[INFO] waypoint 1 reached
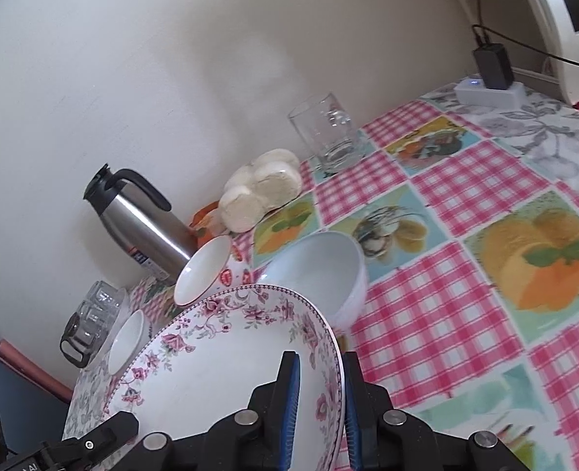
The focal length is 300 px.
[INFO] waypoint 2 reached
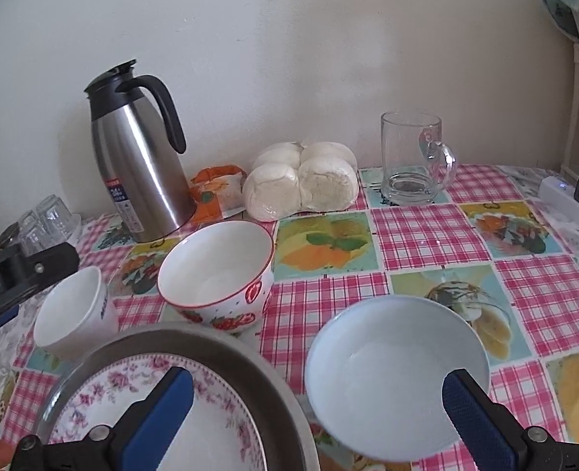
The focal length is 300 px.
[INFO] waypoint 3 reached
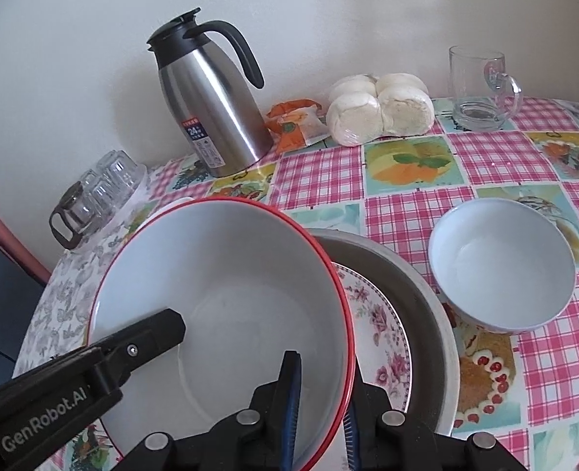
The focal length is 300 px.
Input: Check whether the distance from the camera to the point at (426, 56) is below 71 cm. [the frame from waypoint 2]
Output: yes
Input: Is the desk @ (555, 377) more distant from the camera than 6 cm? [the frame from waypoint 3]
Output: yes
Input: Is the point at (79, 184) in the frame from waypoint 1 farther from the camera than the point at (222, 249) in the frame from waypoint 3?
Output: yes
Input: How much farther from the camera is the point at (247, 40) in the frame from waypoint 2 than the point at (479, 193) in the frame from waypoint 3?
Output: 14.5 cm
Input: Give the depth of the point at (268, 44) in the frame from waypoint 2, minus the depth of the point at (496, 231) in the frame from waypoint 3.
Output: 22.3 cm
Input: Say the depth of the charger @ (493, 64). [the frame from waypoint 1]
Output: around 29.7 cm
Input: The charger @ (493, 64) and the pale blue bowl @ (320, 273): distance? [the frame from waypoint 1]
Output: around 37.8 cm
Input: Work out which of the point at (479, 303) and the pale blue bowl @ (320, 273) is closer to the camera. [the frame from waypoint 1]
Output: the point at (479, 303)
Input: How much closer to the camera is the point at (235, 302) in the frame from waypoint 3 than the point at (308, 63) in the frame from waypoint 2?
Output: 28.7 cm
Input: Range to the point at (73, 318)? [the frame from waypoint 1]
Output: around 65.4 cm
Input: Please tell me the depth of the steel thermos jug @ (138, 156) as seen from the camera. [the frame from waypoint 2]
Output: around 38.2 cm
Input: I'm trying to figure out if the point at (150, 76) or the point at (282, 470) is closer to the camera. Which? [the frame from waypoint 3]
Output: the point at (282, 470)
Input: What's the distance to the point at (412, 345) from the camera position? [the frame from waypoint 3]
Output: around 15.4 cm
